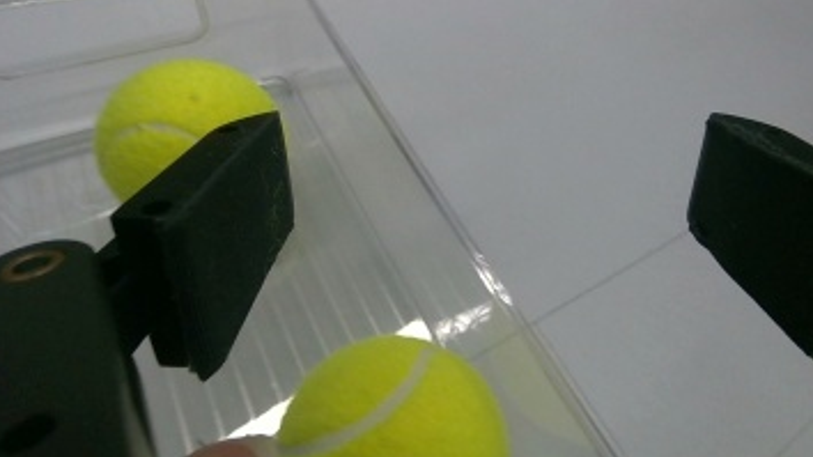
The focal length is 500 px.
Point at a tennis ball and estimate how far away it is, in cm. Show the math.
Position in the image: (184, 97)
Edge pixels: (96, 157), (237, 71)
Span in the image = sqrt((237 - 96)**2 + (157 - 71)**2) = 165 px
Physical span ~ 5.4 cm
Distance from the camera = focal length * physical span / span in the image = 500 * 5.4 / 165 = 16.4 cm
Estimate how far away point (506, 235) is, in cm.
23.4
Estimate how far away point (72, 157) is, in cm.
22.2
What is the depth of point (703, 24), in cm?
37.9
